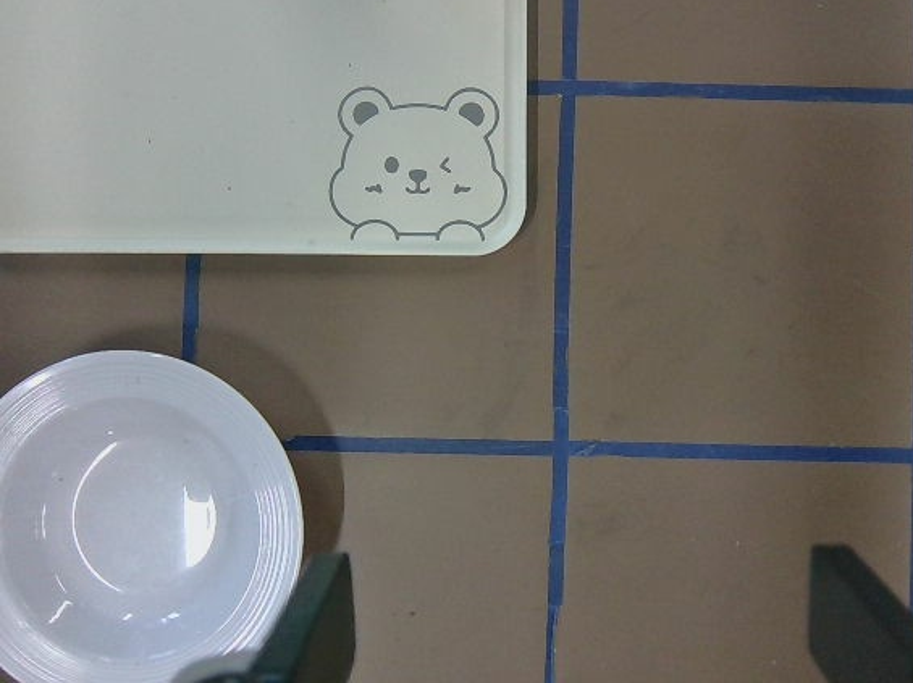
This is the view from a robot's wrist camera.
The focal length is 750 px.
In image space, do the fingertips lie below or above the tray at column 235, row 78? The fingertips appear below the tray at column 235, row 78 in the image.
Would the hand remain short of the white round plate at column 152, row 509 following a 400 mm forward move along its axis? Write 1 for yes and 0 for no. 0
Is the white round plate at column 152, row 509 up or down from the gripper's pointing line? It's down.
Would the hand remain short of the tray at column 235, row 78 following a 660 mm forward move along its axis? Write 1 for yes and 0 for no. 0
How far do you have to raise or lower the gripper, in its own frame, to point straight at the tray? Roughly 164 mm up.
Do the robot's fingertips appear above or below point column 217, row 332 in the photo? In the photo, the robot's fingertips are below point column 217, row 332.
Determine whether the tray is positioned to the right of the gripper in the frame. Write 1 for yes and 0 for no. 0
